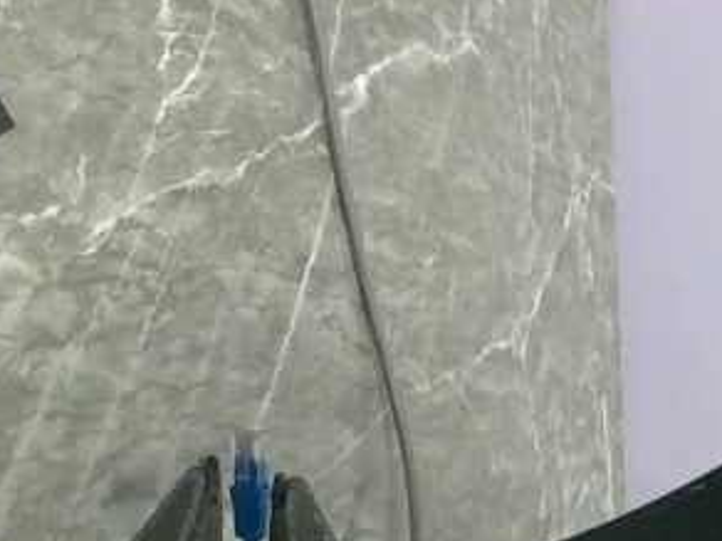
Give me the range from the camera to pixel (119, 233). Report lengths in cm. The camera is 36.4 cm from pixel (119, 233).
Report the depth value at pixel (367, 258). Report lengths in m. It's 0.501 m away.
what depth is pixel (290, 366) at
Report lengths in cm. 43.6 cm.
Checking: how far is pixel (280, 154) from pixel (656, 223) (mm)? The distance is about 462 mm.
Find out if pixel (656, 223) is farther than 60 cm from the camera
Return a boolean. true
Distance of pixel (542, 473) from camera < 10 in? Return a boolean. false
